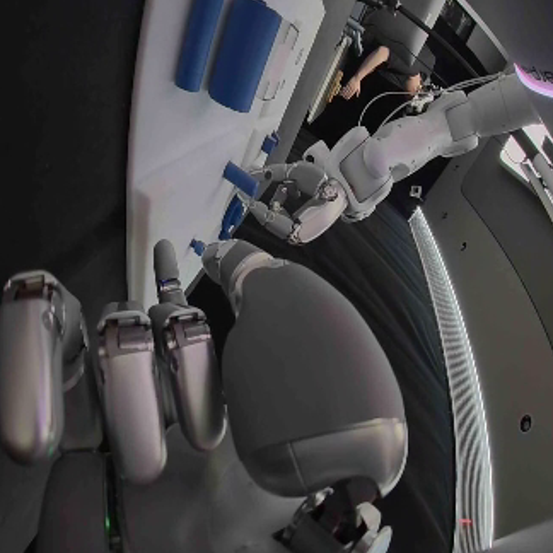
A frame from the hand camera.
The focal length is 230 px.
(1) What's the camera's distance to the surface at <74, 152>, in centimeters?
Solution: About 6.5 centimeters.
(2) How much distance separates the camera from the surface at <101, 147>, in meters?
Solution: About 0.079 meters.
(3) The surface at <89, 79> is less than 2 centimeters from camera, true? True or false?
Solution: False.
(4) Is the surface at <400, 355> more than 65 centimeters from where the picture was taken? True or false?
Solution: True.
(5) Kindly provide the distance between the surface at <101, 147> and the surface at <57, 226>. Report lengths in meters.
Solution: About 0.036 meters.
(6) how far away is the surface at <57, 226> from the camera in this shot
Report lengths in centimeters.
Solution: About 7.1 centimeters.
